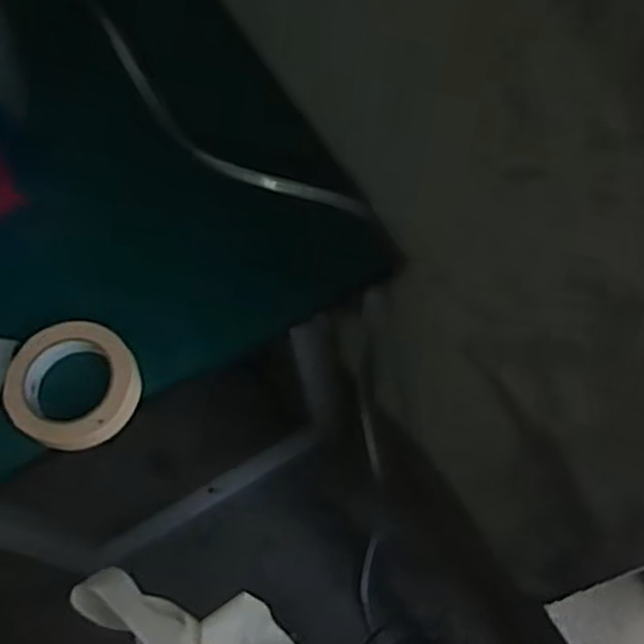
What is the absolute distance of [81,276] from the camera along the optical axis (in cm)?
78.0

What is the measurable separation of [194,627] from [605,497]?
33.9cm

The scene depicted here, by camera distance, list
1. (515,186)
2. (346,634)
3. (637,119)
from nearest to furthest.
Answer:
(637,119) < (515,186) < (346,634)

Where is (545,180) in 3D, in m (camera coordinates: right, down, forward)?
(0.130, -0.082, 0.437)

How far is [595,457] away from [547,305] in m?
0.142

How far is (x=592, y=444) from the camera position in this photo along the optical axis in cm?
57.2

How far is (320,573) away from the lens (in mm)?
1295

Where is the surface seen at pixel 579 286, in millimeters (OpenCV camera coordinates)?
(160, -22, 462)

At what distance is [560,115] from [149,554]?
1101 millimetres

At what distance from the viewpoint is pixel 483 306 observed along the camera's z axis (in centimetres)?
65.1

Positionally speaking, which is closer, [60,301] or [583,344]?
[583,344]

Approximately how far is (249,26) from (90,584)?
65.1cm

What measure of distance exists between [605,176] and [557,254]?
0.313 feet

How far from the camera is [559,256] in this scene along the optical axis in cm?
46.8

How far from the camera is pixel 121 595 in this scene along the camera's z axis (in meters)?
0.431

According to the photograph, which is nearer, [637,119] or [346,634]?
[637,119]

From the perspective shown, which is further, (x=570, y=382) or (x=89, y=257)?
(x=89, y=257)

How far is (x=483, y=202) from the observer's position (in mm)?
524

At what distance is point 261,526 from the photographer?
52.31 inches

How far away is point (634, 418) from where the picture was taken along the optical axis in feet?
1.568

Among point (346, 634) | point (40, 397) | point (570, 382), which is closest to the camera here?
point (570, 382)

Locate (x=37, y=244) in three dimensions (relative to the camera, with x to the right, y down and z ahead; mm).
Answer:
(-279, -75, 784)

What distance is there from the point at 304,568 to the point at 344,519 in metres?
0.121
